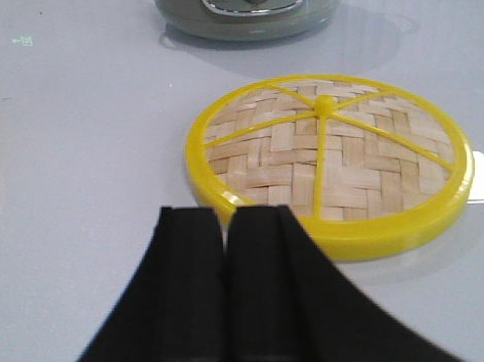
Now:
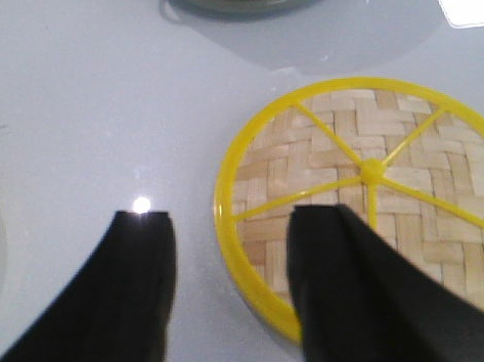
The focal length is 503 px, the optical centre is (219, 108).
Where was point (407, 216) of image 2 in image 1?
[352, 138]
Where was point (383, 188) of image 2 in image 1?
[333, 121]
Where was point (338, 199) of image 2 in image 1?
[294, 127]
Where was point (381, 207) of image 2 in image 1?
[330, 131]
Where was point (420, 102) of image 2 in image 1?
[370, 87]
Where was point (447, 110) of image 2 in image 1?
[393, 93]
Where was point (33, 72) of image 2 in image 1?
[42, 69]
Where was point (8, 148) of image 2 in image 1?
[9, 112]
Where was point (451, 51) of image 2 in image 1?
[401, 72]
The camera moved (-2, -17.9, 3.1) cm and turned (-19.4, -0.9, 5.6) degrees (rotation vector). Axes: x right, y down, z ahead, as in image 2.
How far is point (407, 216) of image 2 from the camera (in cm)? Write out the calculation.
Match in image 1: (352, 138)
Lens distortion: small
Corrected for the turn = (352, 138) rotated by (19.4, 0.9, -5.6) degrees = (360, -51)
Shift in y = -51 - 216 = -267 px
Pixels from centre = -51 - 108 = -159 px
Depth = (focal length * move down - pixels from centre * move ahead) / shift = (503 * (-17.9) - (-159) * 3.1) / (-267) = (-9003.7 - (-492.9)) / (-267) = -8510.8 / (-267) = 31.9 cm
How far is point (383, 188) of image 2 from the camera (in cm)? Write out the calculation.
Match in image 1: (333, 121)
Lens distortion: small
Corrected for the turn = (333, 121) rotated by (19.4, 0.9, -5.6) degrees = (340, -67)
Shift in y = -67 - 188 = -255 px
Pixels from centre = -67 - 108 = -175 px
Depth = (focal length * move down - pixels from centre * move ahead) / shift = (503 * (-17.9) - (-175) * 3.1) / (-255) = (-9003.7 - (-542.5)) / (-255) = -8461.2 / (-255) = 33.2 cm
